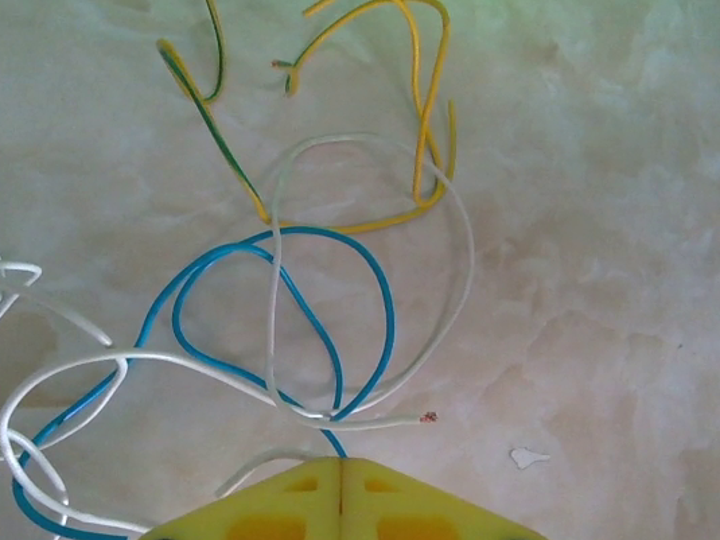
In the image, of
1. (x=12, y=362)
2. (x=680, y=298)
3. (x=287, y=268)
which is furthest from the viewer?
(x=680, y=298)

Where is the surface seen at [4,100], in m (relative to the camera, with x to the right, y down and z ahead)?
(-0.091, -0.043, 0.132)

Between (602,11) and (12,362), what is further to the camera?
(602,11)

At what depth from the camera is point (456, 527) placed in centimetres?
6.9

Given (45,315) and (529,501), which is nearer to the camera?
(45,315)

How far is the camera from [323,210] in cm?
16.2

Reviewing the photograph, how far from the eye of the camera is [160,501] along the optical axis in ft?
0.424

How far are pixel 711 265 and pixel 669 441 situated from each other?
7.9 centimetres

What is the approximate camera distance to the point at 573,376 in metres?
0.190

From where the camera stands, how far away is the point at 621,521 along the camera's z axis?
0.612ft

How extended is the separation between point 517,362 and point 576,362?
2.6cm

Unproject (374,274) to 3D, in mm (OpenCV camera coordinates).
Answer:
(4, 1, 165)

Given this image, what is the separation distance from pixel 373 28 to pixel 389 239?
0.073 meters

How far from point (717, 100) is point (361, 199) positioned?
194 mm

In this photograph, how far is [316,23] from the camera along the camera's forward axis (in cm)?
17.3

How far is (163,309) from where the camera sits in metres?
0.138

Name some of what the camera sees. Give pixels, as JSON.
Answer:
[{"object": "yellow cable", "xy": [427, 100]}, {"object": "blue cable", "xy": [389, 305]}, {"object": "white cable", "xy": [471, 256]}]

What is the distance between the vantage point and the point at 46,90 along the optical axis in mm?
136
